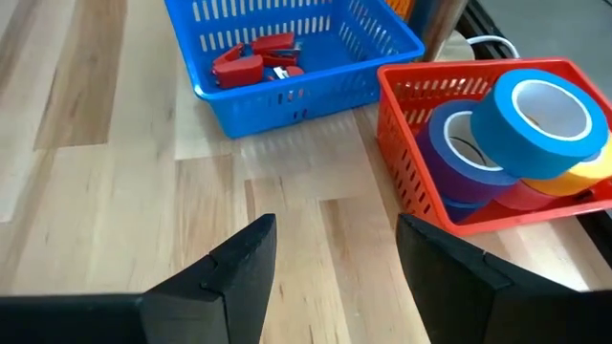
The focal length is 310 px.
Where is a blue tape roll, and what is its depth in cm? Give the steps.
Pixel: (519, 123)
Edge pixels: (494, 88), (581, 161)
Span in the image = √((581 − 494)² + (161 − 88)²) = 114 px
Physical span ≈ 5.5 cm
Depth = focal length × physical span ÷ span in the image = 310 × 5.5 ÷ 114 = 15.0 cm
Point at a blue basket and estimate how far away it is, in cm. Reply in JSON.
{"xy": [354, 36], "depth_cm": 27.0}
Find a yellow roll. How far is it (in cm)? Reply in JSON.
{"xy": [589, 172], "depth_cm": 17.7}
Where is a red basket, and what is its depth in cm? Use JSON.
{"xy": [422, 85], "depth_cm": 21.1}
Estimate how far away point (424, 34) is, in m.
0.238
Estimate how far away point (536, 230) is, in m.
0.213
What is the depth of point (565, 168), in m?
0.160
